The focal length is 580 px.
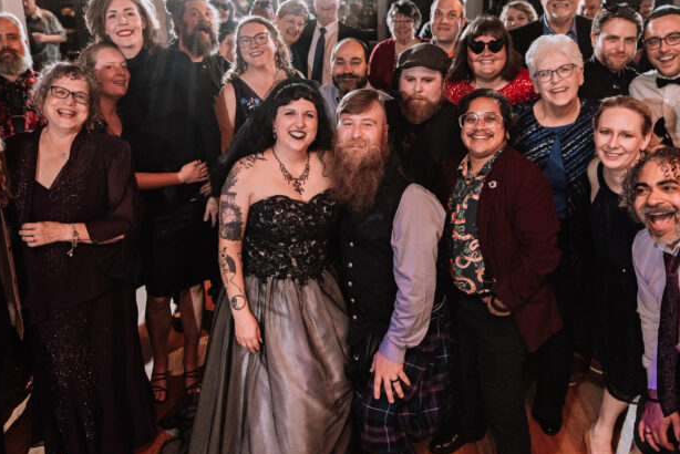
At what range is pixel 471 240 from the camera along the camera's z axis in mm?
2262

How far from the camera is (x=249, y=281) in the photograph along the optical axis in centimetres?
235

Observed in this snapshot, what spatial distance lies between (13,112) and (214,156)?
3.88 ft

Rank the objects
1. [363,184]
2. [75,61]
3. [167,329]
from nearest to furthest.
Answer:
[363,184], [75,61], [167,329]

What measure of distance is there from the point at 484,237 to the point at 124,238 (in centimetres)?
149

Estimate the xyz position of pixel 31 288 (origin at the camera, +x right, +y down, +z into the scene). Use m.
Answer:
(-1.22, 0.24, 2.39)

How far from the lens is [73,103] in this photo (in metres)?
2.27

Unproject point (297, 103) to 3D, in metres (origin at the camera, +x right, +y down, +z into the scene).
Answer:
(-0.16, -0.47, 2.19)

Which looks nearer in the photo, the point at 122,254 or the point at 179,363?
the point at 122,254

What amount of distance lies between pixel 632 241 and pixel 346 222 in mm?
1144

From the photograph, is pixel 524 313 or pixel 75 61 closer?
pixel 524 313

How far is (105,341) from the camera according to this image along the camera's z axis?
101 inches

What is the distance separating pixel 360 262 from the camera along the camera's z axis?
7.32 feet

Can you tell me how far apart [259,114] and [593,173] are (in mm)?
1433

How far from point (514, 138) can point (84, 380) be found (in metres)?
2.18

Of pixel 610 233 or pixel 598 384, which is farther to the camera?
pixel 598 384

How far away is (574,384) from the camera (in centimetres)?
336

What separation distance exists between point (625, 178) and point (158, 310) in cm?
235

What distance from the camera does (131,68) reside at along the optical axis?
9.85 ft

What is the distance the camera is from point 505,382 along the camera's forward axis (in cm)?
230

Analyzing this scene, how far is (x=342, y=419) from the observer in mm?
2480

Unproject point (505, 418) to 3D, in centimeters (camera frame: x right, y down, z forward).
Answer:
(65, 73, 232)

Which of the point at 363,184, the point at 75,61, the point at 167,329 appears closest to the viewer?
the point at 363,184
